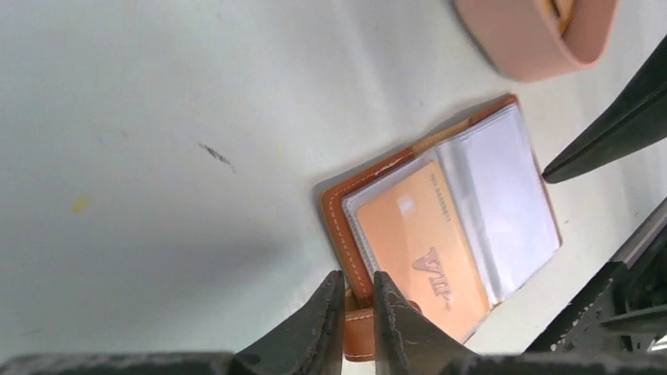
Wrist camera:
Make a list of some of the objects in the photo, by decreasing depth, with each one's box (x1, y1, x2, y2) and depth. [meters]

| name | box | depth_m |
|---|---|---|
| pink container | [455, 0, 619, 82] | 0.204 |
| orange card | [356, 161, 490, 341] | 0.185 |

